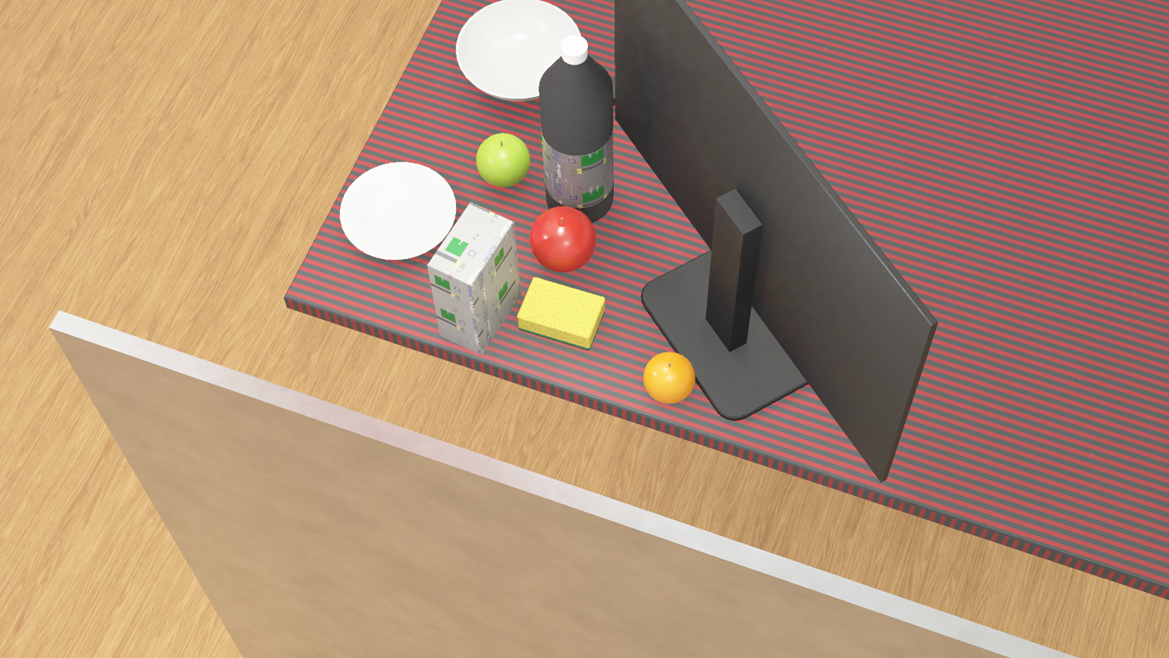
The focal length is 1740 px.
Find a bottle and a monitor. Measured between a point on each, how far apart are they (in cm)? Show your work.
Bottle: at (578, 131), depth ~ 205.1 cm
Monitor: at (762, 245), depth ~ 192.7 cm
Offset in the image plane ~ 24.9 cm
Depth offset = 205.1 - 192.7 = 12.4 cm
Straight-line distance = sqrt(offset in the image plane**2 + depth offset**2) = sqrt(24.9**2 + 12.4**2) = 27.8 cm
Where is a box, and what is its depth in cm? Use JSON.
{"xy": [475, 278], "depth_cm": 199.6}
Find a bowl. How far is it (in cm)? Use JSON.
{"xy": [513, 47], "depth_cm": 236.7}
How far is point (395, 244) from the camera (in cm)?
221.5
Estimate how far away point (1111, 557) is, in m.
1.997
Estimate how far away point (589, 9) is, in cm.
240.2
